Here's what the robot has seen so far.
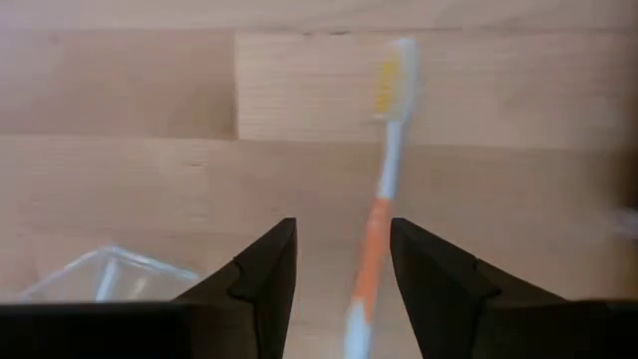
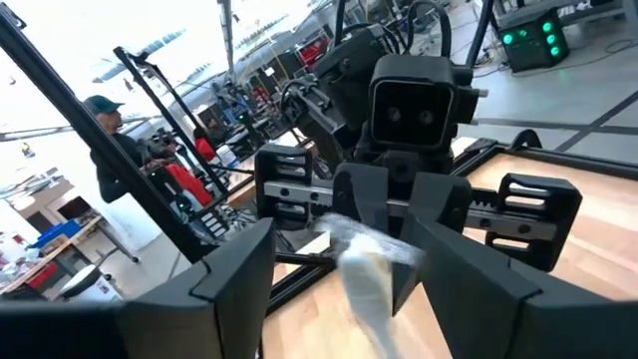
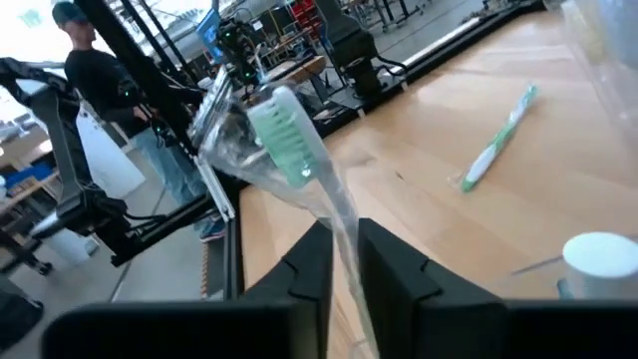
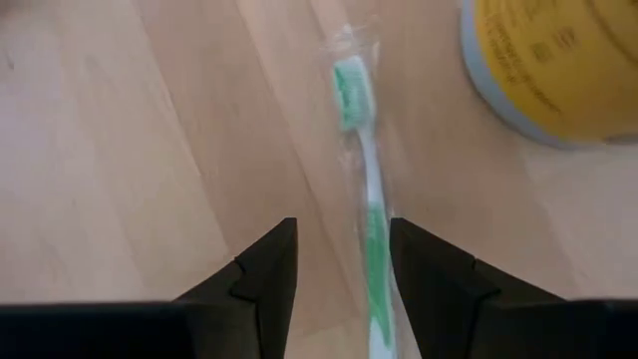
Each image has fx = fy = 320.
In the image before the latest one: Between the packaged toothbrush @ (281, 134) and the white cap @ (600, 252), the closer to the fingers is the packaged toothbrush.
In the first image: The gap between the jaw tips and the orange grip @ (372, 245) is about 5 centimetres.
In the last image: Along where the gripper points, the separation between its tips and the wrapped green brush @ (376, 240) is 3 centimetres.
